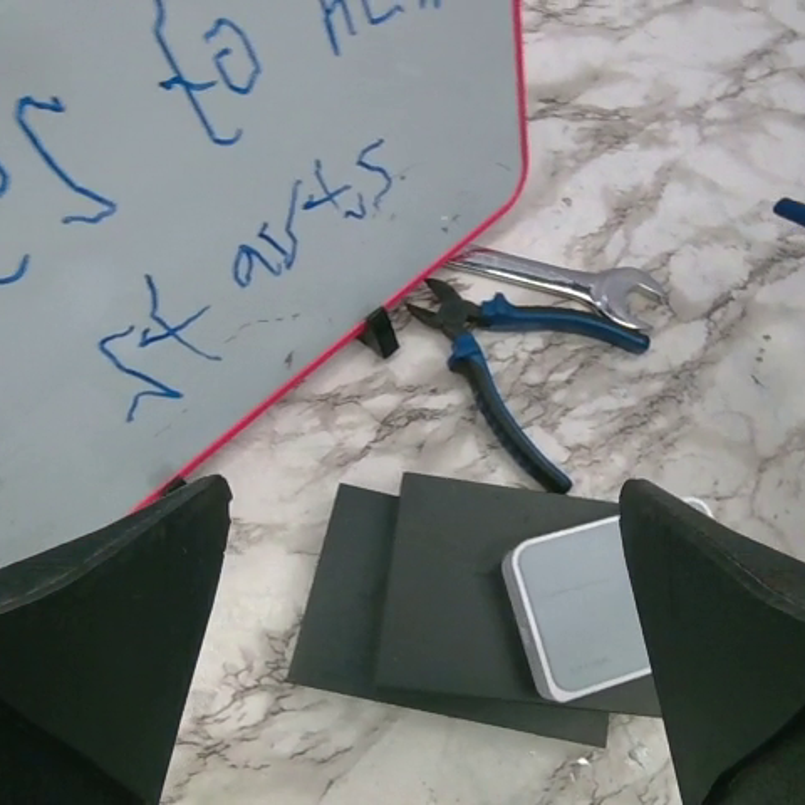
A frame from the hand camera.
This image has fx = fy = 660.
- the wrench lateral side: Right
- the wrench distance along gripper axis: 10 inches
